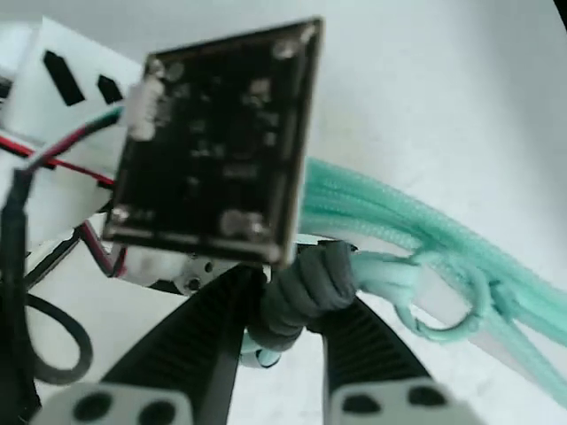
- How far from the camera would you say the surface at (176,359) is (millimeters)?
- About 88 mm from the camera.
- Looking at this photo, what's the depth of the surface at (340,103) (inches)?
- Approximately 13.2 in.
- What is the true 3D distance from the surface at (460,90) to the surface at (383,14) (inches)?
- Close to 3.9 in.
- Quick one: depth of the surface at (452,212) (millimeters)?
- The depth is 346 mm.
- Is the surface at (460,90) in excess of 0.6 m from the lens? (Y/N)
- N.
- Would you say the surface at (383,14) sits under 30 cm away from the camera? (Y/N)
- N.
